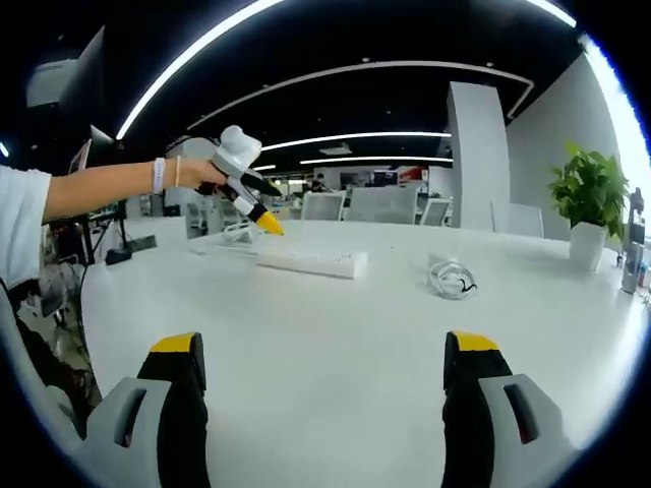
Input: how far away is the spot at column 449, row 182 from the camera in this shot
Use cm. Answer in JSON.
Output: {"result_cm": 415.2}
Input: Work out how far the spot at column 409, row 318 is from the camera's viewpoint. Use cm. Answer in JSON.
Output: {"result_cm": 21.7}
Input: What depth would a depth sensor at the camera report for the spot at column 269, row 288? Use cm. Answer in JSON.
Output: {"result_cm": 30.7}
Input: Which is at less depth: the spot at column 421, row 345 or the spot at column 481, row 246? Answer in JSON.
Output: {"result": "spot at column 421, row 345"}
Input: Any idea how far the spot at column 424, row 256 is from the spot at column 449, row 182? Use cm. Answer in JSON.
Output: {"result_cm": 471.6}
Input: What distance separates the spot at column 424, row 256 from the camera? Use cm. Answer in JSON.
Output: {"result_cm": 46.7}
Input: i need the depth for the spot at column 177, row 230
Use cm. Answer in JSON.
Output: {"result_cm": 182.9}
Input: Distance between the spot at column 481, row 246 and the spot at column 409, row 318 please
Use cm. Answer in JSON.
Output: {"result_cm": 53.9}
